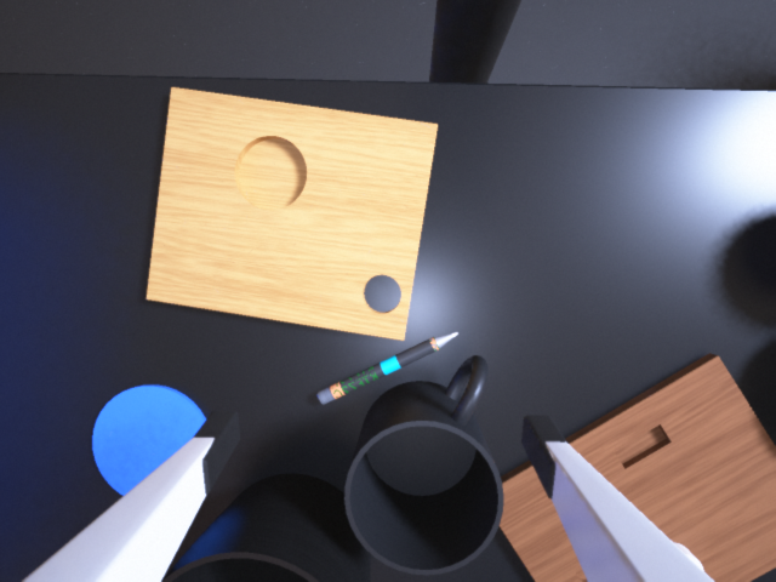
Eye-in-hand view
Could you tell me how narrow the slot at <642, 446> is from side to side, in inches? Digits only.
0.6
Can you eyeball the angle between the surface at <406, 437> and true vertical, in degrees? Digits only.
90
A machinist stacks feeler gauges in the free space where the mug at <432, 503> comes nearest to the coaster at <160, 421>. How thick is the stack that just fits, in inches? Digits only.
4.5
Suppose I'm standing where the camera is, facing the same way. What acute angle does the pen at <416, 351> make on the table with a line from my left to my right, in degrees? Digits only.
26
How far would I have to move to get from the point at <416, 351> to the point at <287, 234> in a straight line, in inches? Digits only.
4.9
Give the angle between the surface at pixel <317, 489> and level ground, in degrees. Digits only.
85
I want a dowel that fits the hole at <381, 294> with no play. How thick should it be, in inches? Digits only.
1.1
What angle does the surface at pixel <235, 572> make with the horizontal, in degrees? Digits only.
1
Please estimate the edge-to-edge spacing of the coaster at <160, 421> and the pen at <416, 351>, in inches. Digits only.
3.5
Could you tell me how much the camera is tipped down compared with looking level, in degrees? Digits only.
86
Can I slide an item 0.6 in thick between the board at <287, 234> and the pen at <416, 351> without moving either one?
No
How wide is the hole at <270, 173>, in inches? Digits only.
2.1
